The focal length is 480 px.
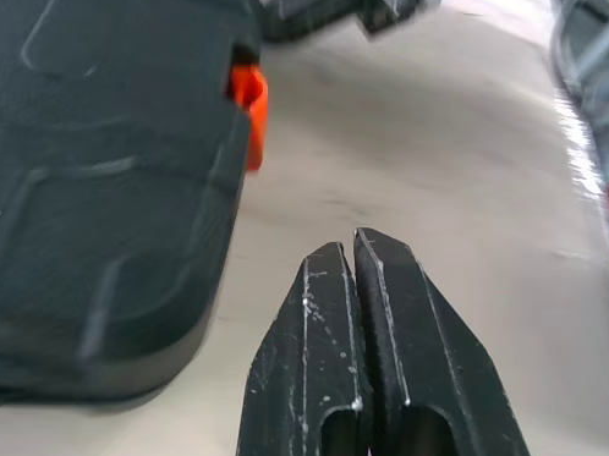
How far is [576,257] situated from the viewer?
11.43 inches

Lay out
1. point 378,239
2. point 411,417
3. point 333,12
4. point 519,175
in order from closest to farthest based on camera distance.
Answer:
point 411,417
point 378,239
point 333,12
point 519,175

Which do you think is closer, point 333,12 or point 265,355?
point 265,355

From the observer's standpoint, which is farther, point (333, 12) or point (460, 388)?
point (333, 12)

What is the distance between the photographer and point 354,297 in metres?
0.07

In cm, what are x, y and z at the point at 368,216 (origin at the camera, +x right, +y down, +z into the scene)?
(3.2, -0.6, 24.0)

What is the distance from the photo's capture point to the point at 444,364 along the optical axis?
0.06 m

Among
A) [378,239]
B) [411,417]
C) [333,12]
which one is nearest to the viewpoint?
[411,417]

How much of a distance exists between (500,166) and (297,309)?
0.28 m

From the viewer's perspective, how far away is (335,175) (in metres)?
0.24

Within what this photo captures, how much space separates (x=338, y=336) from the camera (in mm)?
64

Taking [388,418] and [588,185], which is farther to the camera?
[588,185]

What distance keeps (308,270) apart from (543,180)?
0.30 meters

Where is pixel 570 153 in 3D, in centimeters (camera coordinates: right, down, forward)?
(19.8, -5.6, 35.3)

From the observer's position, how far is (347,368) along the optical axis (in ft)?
0.20

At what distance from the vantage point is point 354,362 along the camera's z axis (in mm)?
61

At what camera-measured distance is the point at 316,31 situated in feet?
0.86

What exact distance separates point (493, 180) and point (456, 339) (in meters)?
0.26

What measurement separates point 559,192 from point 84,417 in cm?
30.7

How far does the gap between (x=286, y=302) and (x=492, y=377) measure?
30 mm

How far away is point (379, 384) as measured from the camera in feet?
0.20

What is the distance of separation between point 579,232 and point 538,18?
27.2 centimetres

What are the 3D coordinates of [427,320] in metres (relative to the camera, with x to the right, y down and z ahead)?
(0.017, 0.013, 0.066)
